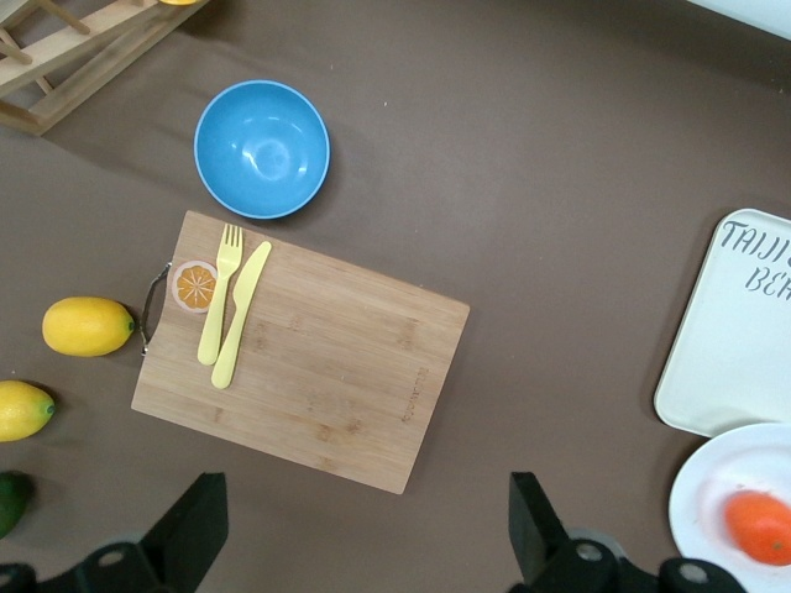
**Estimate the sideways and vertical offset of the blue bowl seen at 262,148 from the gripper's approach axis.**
13.9 cm left; 19.7 cm up.

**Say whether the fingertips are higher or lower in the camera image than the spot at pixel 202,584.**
Higher.

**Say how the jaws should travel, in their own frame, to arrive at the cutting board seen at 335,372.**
6.3 cm left; 5.1 cm down; 37.8 cm forward.

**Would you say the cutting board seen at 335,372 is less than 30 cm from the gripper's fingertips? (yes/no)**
No.

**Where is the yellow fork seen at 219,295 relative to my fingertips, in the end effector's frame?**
18.9 cm left; 3.7 cm up; 36.7 cm forward.

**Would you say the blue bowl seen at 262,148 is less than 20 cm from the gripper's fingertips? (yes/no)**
No.

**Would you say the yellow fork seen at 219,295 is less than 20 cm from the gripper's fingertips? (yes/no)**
No.

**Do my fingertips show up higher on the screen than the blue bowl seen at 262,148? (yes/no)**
No.

